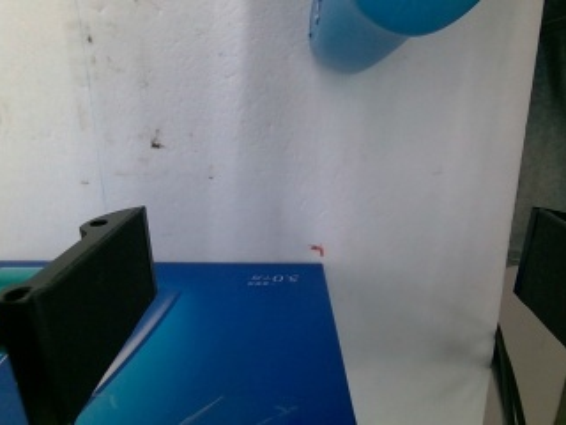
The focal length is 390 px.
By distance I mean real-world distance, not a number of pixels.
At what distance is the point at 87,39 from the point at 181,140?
0.276ft

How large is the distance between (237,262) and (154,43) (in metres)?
0.157

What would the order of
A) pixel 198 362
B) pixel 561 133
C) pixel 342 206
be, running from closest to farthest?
pixel 198 362, pixel 342 206, pixel 561 133

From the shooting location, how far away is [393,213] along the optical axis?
27.4cm

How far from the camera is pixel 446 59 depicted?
0.248m

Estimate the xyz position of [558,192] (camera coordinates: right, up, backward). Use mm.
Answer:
(250, 18, -335)

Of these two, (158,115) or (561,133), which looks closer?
(158,115)

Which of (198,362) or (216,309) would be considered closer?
(198,362)

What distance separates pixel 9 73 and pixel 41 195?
0.081 meters

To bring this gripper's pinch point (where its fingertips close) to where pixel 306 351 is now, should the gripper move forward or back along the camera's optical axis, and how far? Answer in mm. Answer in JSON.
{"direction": "forward", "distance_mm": 67}

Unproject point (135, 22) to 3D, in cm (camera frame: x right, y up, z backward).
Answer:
(-9.3, 12.0, -24.6)

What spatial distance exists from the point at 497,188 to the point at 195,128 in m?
0.217

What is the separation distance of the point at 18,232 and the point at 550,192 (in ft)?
1.435

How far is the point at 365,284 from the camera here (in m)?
0.287

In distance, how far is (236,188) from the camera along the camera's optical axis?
0.271 metres

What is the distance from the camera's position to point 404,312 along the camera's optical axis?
293mm

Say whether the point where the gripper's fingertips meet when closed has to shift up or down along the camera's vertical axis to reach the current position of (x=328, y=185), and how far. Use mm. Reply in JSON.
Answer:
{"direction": "up", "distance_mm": 27}

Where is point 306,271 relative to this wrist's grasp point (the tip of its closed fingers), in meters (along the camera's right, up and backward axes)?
(0.002, -0.034, -0.155)

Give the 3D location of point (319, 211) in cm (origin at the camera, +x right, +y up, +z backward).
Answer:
(2.6, 0.1, -27.4)

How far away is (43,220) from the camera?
0.913ft

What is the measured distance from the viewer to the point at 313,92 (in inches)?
10.02

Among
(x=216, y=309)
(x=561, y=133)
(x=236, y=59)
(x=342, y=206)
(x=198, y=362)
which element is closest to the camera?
(x=198, y=362)

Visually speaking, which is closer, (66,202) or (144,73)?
(144,73)

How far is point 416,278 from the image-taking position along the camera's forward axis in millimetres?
286

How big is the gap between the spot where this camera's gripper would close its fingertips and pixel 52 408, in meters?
0.076

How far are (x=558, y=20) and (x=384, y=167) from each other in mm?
223

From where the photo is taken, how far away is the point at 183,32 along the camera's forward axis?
24.7 centimetres
